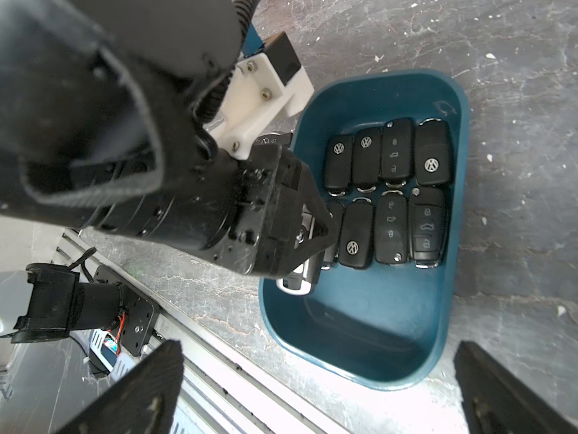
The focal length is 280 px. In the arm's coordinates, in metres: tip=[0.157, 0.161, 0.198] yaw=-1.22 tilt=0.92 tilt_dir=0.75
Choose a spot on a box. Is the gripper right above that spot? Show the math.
Box: at (371, 331)
Spot straight below the gripper: (420, 325)
Gap right in the picture ~ -0.045 m
Gap up in the picture ~ -0.007 m
Picture right, in the arm's axes = (cos(yaw), sin(yaw)) = (cos(-1.22), sin(-1.22)) = (0.344, -0.939)
Picture up, in the arm's axes = (-sin(yaw), cos(yaw)) = (0.939, 0.344)
Move = gap right * picture right + gap up * picture up = -0.045 * (0.344, -0.939) + (-0.007) * (0.939, 0.344) = (-0.022, 0.040) m
Goal = tip + move = (0.157, 0.161) + (-0.022, 0.040) = (0.135, 0.201) m
Length of the move = sqrt((-0.022)**2 + 0.040**2) = 0.046 m
Lined up (within 0.02 m)? 0.046 >= 0.02, so no
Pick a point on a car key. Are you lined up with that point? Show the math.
Car key: at (298, 284)
Spot straight below the gripper: (420, 325)
Gap right in the picture ~ -0.074 m
Gap up in the picture ~ 0.029 m
Picture right, in the arm's axes = (cos(yaw), sin(yaw)) = (cos(-1.22), sin(-1.22)) = (0.344, -0.939)
Picture up, in the arm's axes = (-sin(yaw), cos(yaw)) = (0.939, 0.344)
Move = gap right * picture right + gap up * picture up = -0.074 * (0.344, -0.939) + 0.029 * (0.939, 0.344) = (0.002, 0.079) m
Goal = tip + move = (0.157, 0.161) + (0.002, 0.079) = (0.159, 0.240) m
Length of the move = sqrt(0.002**2 + 0.079**2) = 0.079 m
Lined up (within 0.02 m)? 0.079 >= 0.02, so no
